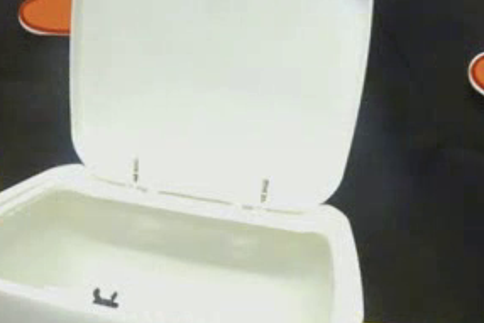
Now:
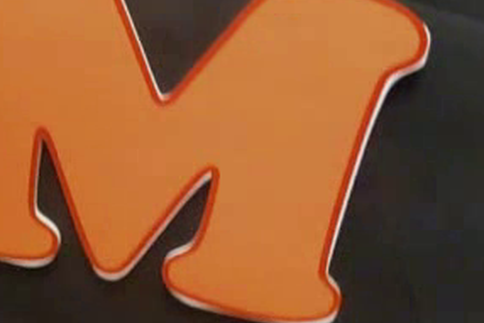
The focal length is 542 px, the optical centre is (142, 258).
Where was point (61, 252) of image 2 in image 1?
hidden
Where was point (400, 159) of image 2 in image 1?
out of view
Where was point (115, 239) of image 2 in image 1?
hidden
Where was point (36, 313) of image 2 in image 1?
hidden
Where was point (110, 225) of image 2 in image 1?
out of view
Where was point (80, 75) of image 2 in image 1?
out of view
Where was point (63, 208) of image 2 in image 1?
out of view
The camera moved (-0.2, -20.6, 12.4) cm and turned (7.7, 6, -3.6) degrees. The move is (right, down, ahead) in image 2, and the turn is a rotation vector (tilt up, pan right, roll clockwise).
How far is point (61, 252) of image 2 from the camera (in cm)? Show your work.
In image 1: hidden, so can't triangulate
Depth by eye ≈ 44.4 cm
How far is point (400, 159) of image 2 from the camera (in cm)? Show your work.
In image 1: out of view, so can't triangulate
Depth by eye ≈ 34.8 cm
